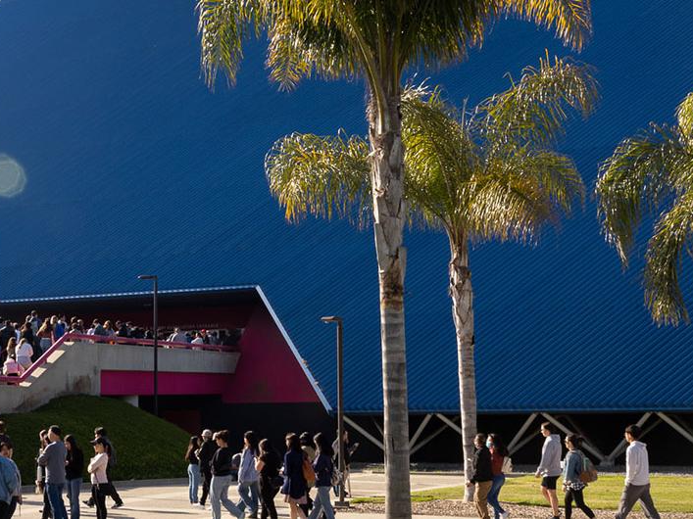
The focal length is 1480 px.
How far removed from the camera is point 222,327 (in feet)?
137

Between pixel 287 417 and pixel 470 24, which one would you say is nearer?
pixel 470 24

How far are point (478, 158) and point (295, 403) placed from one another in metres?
15.0

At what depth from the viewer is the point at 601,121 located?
1478 inches

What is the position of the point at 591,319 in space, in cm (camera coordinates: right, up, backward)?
(529, -132, -3361)

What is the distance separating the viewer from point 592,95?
24073 mm

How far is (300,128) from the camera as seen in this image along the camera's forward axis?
135 feet

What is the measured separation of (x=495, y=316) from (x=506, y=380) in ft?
6.83

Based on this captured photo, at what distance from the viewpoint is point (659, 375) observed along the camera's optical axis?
1244 inches

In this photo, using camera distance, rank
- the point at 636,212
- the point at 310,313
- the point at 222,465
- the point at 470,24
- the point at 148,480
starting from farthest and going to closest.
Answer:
the point at 310,313 > the point at 148,480 > the point at 636,212 > the point at 222,465 > the point at 470,24

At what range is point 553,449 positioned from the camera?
19163 mm

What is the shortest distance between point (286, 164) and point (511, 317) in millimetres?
13338

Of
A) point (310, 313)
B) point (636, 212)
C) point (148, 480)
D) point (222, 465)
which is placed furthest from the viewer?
point (310, 313)

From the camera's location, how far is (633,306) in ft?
110

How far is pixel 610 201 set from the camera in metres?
22.5

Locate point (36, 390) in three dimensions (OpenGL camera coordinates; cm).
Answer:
(-665, -283, -3146)

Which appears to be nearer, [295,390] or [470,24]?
[470,24]

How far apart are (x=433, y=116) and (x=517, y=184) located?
8.48 ft

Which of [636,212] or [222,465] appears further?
[636,212]

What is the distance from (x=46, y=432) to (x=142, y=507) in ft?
11.7

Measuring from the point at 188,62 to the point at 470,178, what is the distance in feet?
82.4

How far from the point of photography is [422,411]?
109ft

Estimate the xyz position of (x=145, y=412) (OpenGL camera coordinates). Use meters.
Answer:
(-4.69, -3.60, -34.53)
